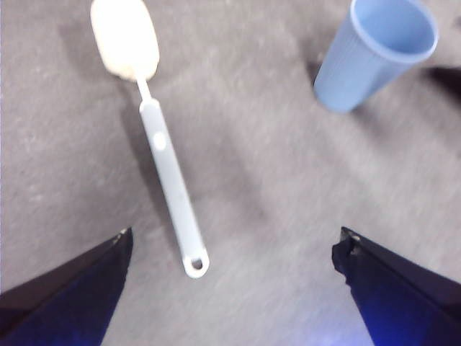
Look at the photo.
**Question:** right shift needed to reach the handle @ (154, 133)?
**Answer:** No

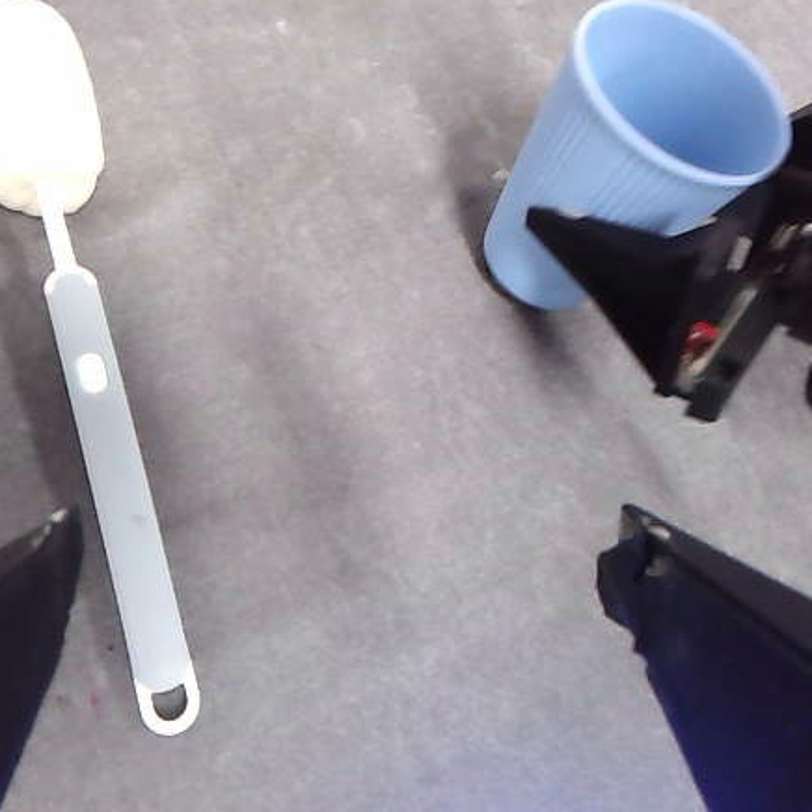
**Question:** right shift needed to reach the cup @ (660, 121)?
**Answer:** Yes

